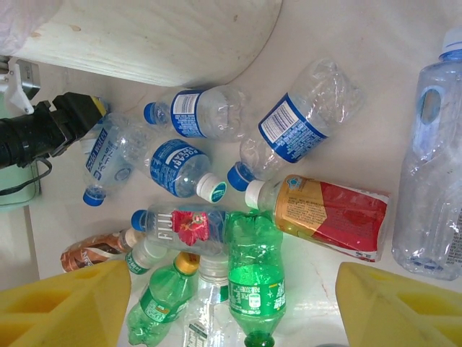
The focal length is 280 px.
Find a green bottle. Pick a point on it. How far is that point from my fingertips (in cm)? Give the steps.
Where the fingertips would meet: at (233, 275), depth ≈ 9.4 cm
Green bottle: at (257, 292), depth ≈ 27.7 cm
Ahead = object depth - fingertip depth = 27.7 - 9.4 = 18.3 cm
Right of the fingertips ≈ 2.6 cm
Down from the fingertips ≈ 8.3 cm
Straight-line distance = √(ahead² + right² + down²) = √(18.3² + 2.6² + 8.3²) = 20.3 cm
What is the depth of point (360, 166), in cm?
27.3
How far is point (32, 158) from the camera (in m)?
0.366
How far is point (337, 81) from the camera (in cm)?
23.1
